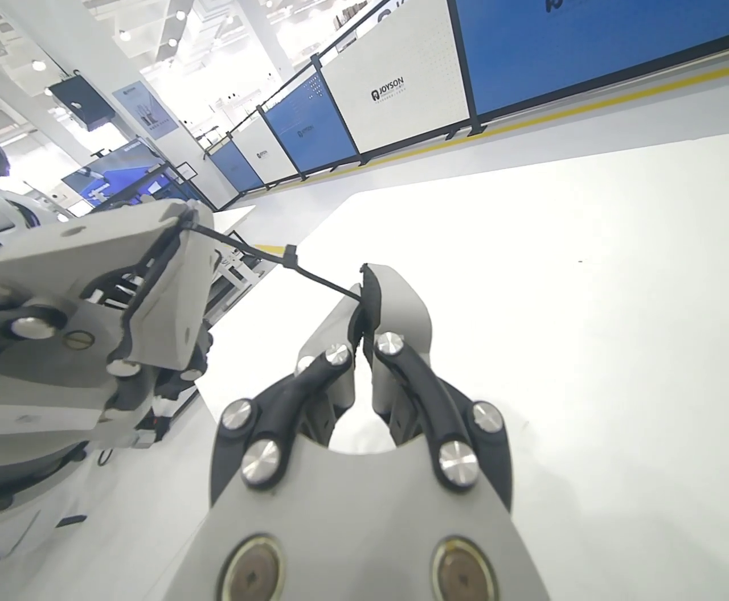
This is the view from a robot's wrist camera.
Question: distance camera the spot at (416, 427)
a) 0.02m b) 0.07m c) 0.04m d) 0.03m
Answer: b) 0.07m

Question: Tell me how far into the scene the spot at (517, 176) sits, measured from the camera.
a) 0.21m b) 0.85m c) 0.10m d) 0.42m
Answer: d) 0.42m

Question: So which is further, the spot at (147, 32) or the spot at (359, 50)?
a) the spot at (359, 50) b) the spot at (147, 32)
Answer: b) the spot at (147, 32)

